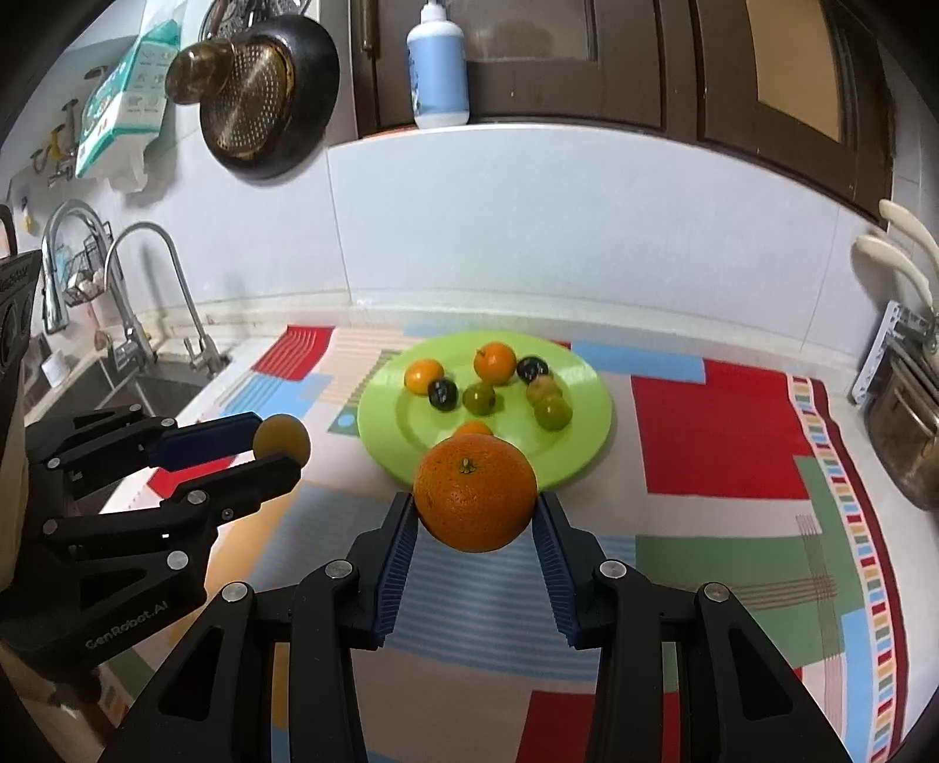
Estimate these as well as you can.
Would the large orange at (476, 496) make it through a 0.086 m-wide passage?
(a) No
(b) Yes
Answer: (b) Yes
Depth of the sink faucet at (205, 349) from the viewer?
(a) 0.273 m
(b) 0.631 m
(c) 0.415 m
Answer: (c) 0.415 m
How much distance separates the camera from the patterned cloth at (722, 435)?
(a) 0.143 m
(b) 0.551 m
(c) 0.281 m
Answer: (c) 0.281 m
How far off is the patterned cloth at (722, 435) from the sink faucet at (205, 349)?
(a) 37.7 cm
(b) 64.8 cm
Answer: (b) 64.8 cm
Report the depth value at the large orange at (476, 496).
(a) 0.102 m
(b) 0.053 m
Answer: (a) 0.102 m
